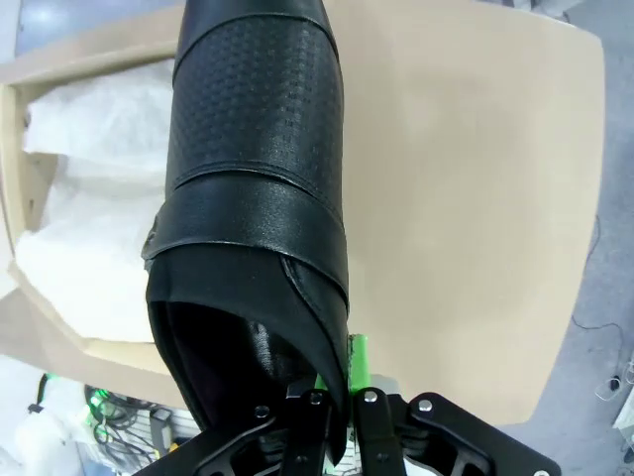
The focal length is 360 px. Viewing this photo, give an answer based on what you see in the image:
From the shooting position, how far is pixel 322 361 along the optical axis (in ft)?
0.320

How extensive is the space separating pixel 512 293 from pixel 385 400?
394 millimetres

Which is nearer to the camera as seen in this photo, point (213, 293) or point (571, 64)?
point (213, 293)

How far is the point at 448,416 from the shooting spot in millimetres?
90

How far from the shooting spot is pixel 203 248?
0.295ft

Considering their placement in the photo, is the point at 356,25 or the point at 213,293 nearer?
the point at 213,293

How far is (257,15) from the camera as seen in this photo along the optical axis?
0.357ft

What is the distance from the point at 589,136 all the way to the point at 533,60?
118 mm

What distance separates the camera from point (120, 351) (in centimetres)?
48.7

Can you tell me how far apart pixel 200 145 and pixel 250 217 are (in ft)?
0.102

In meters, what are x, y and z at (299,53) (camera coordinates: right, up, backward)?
(-0.006, 0.068, -0.113)

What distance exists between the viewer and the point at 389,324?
448 mm

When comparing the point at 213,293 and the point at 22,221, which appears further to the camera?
the point at 22,221

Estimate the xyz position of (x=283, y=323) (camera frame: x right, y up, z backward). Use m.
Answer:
(-0.008, -0.020, -0.090)

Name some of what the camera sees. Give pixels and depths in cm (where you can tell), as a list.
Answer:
- box (12, 139)
- shoe (259, 198): 9.7 cm

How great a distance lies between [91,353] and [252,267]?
54.8cm

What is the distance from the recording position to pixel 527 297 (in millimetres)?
415

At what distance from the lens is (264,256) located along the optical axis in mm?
92
